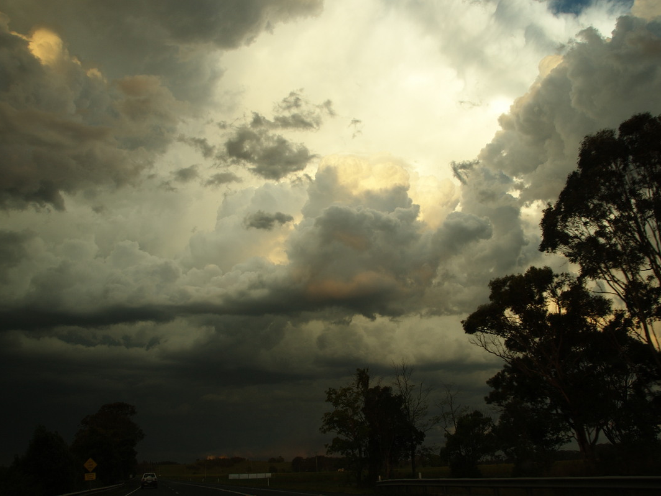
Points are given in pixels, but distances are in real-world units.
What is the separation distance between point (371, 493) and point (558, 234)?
19.9 metres

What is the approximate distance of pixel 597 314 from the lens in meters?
34.3

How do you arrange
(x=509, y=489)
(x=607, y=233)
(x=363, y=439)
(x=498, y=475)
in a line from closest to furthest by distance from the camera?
1. (x=509, y=489)
2. (x=607, y=233)
3. (x=498, y=475)
4. (x=363, y=439)

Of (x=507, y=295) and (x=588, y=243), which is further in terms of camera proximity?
(x=507, y=295)

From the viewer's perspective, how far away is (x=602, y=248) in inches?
1218

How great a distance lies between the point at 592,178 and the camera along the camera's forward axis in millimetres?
30761

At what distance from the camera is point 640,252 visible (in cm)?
2980

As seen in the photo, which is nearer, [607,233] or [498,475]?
[607,233]

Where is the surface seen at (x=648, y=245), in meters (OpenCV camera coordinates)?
(18.03, -0.12, 29.42)

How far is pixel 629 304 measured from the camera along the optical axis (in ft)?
102

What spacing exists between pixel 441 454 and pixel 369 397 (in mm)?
16516

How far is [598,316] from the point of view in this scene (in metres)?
34.3

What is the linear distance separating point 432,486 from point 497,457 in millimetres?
52527

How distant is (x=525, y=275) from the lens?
37.6 metres

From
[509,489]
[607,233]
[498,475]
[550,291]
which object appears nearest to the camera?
[509,489]

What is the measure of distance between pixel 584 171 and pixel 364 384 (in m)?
33.6

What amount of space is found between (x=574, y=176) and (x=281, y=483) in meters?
57.0

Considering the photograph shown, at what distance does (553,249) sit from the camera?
33442mm

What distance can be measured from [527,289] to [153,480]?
45104mm

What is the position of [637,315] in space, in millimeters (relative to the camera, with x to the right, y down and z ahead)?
(18347, 4035, 31080)

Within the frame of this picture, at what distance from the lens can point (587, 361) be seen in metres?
37.2

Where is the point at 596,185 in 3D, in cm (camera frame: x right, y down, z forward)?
(1573, -369, 3064)
